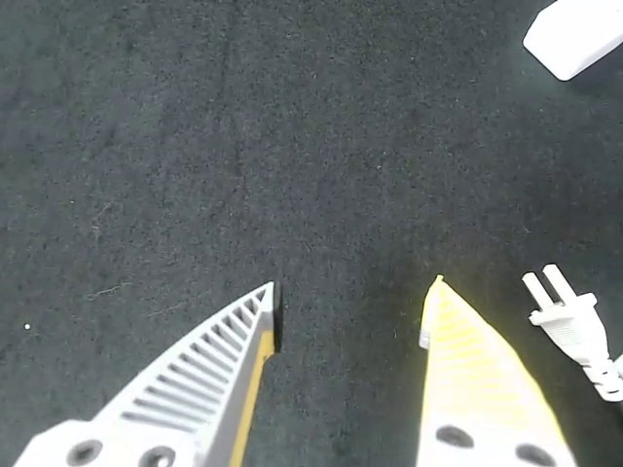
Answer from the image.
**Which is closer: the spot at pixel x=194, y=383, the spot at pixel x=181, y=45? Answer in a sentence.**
Of the spot at pixel x=194, y=383 and the spot at pixel x=181, y=45, the shallower in depth is the spot at pixel x=194, y=383.

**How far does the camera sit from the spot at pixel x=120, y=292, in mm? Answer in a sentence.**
The spot at pixel x=120, y=292 lies at roughly 195 mm from the camera.

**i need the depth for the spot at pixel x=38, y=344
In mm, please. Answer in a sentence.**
The camera is separated from the spot at pixel x=38, y=344 by 192 mm.

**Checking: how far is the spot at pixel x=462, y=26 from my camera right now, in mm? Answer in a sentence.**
In camera coordinates, the spot at pixel x=462, y=26 has a depth of 217 mm.

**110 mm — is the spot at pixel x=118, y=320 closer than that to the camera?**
nope

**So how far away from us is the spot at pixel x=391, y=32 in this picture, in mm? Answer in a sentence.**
The spot at pixel x=391, y=32 lies at roughly 220 mm from the camera.

